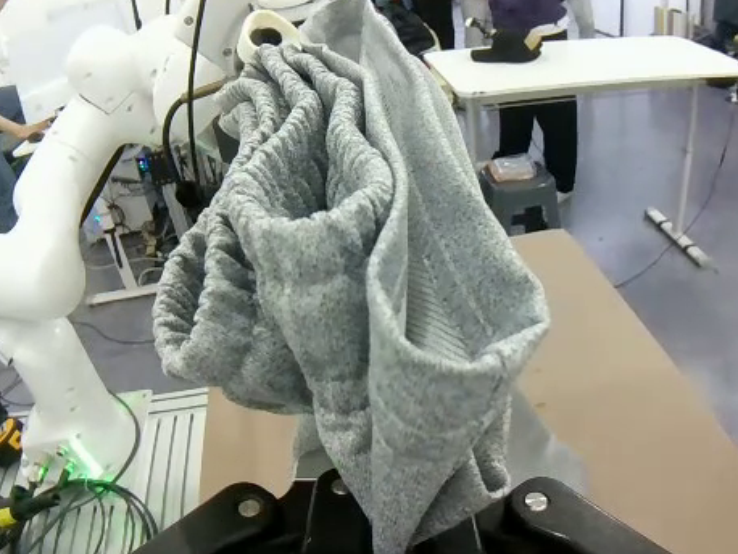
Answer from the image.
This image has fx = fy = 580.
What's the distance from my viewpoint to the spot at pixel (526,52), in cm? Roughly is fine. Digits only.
191
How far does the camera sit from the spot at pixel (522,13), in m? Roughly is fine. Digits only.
1.97
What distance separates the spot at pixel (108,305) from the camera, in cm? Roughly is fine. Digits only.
260
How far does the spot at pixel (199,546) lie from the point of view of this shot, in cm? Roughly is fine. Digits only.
9
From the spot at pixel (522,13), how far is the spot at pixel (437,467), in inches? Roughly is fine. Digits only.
87
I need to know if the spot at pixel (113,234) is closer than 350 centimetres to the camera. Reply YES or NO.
YES.
